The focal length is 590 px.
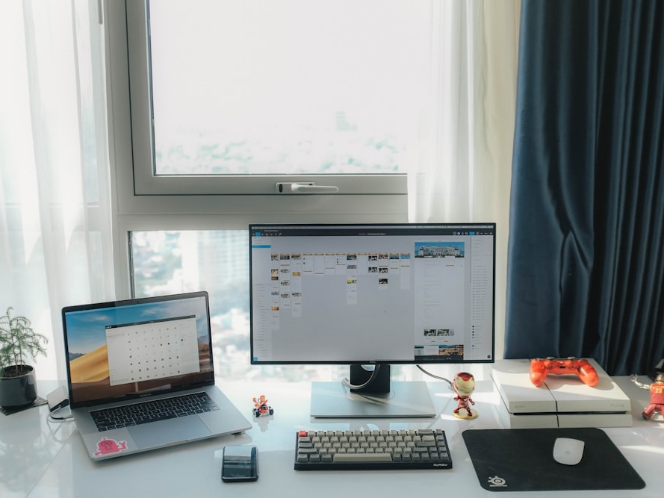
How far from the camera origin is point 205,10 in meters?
1.63

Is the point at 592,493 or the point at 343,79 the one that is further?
the point at 343,79

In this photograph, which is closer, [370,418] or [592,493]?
[592,493]

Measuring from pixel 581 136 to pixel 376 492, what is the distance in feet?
3.35

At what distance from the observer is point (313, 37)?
164 centimetres

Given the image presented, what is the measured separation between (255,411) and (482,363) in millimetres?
579

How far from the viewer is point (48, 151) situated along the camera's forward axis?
5.17 feet

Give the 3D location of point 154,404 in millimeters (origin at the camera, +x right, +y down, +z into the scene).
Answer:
(-428, 375, 1431)

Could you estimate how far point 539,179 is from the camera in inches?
60.7

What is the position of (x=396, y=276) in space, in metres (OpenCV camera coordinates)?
(0.16, 0.07, 1.45)

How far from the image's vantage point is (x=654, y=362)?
1.65m

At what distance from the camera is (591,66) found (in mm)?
1496

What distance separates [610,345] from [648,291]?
18 cm

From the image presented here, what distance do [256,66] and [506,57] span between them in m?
0.67

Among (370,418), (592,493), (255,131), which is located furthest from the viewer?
(255,131)

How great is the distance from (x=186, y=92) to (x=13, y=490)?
1.07 m

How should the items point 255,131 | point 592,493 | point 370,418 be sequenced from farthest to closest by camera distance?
1. point 255,131
2. point 370,418
3. point 592,493

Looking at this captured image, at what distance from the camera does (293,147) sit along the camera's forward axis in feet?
5.54

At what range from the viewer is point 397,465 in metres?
1.20

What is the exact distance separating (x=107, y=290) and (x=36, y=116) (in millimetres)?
497

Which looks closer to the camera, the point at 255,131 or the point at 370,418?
the point at 370,418

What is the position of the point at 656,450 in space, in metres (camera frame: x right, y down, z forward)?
(0.69, 0.43, 1.26)

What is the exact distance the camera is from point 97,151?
161 cm
